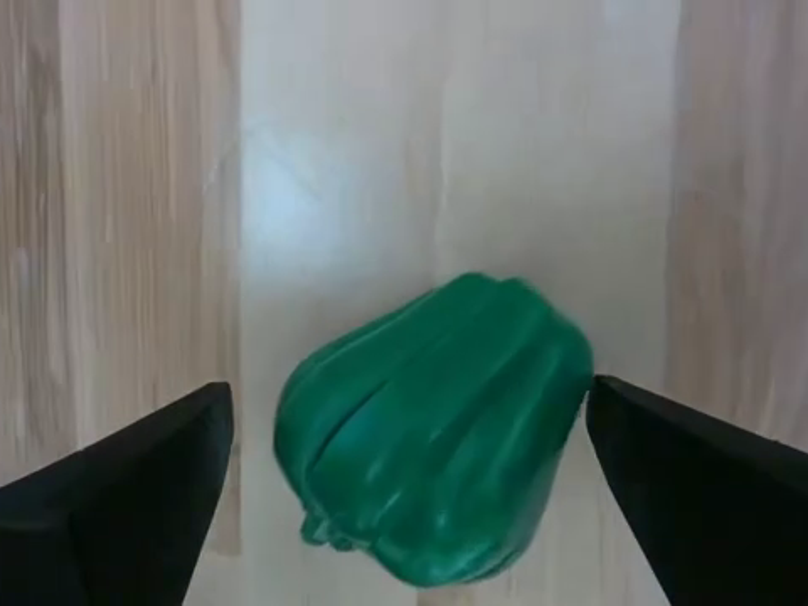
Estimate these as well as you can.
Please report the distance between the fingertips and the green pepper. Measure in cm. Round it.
2 centimetres
